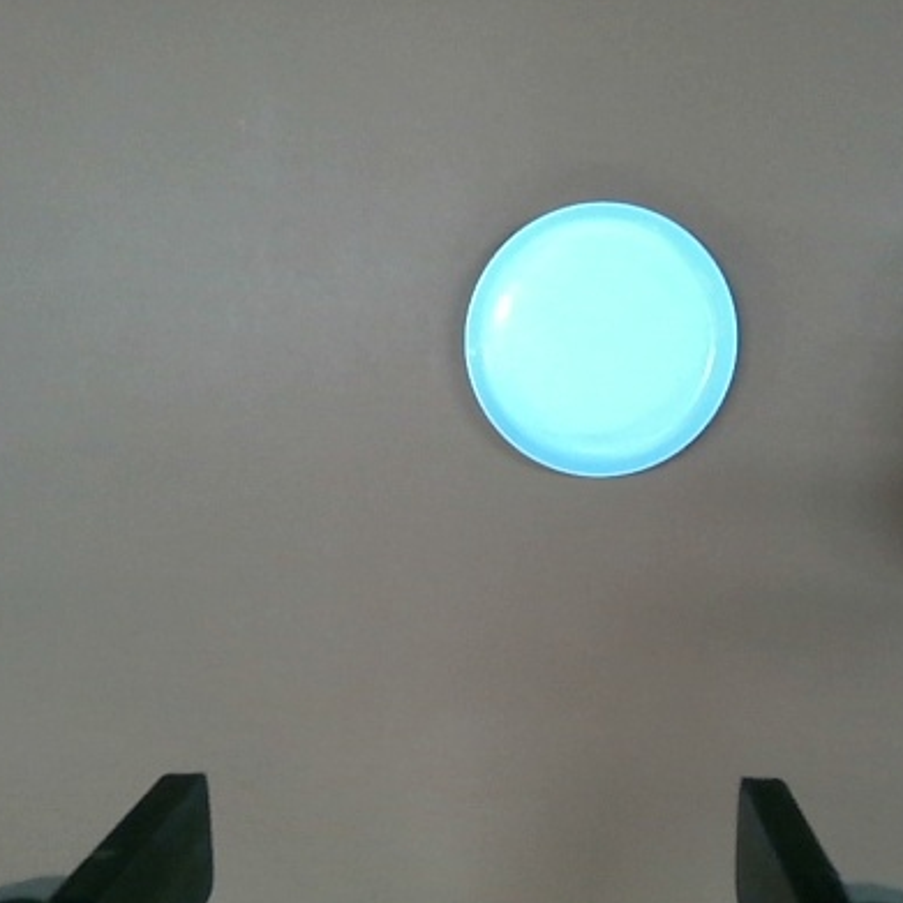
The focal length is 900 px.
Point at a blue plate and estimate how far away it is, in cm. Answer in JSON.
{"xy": [601, 340], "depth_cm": 62.4}
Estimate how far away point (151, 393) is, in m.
0.65
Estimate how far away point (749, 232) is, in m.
0.62
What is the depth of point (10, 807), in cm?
70.3
